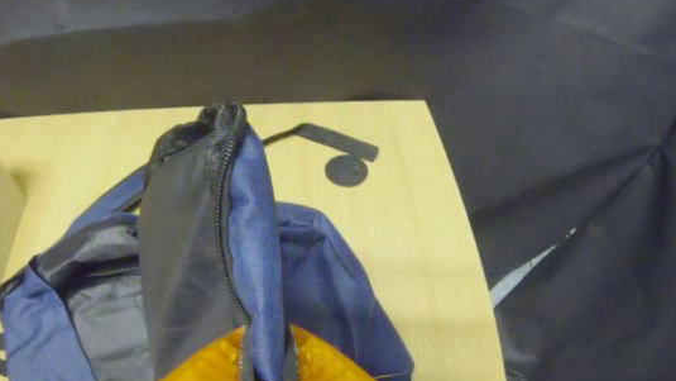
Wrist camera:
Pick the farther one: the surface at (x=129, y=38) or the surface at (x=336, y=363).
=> surface at (x=129, y=38)
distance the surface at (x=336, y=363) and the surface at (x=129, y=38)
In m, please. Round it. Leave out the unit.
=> 0.55
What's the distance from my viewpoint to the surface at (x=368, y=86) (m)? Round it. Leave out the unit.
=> 0.62
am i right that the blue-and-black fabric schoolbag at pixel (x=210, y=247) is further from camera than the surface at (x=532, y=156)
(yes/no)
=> no
